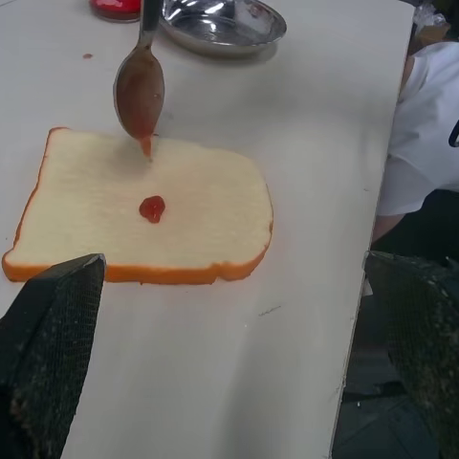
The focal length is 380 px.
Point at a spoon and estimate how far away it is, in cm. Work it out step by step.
Position in the image: (140, 80)
Edge pixels: (116, 78), (163, 78)
Size in the image = 163 - 116 = 47 px
Physical size: about 2.5 cm
Distance = focal length * physical size / size in the image = 380 * 2.5 / 47 = 20.2 cm
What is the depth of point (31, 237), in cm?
19.1
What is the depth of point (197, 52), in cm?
36.3
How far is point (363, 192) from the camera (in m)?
0.265
